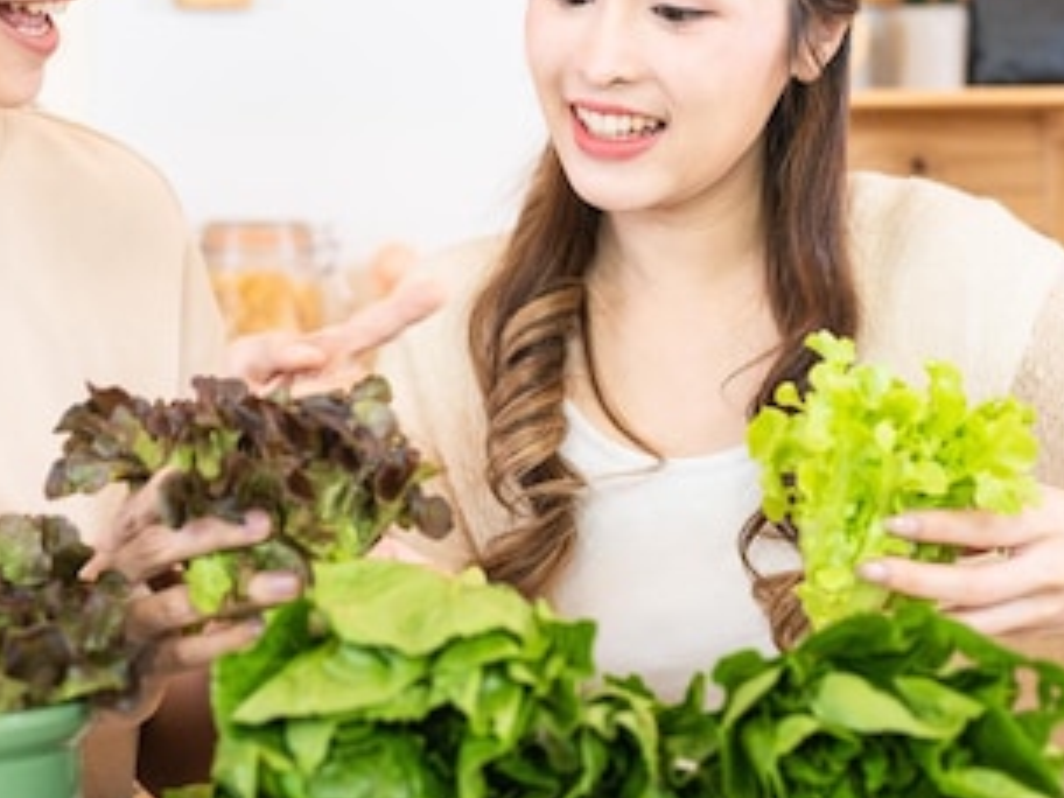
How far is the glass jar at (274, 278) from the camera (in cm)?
377.7
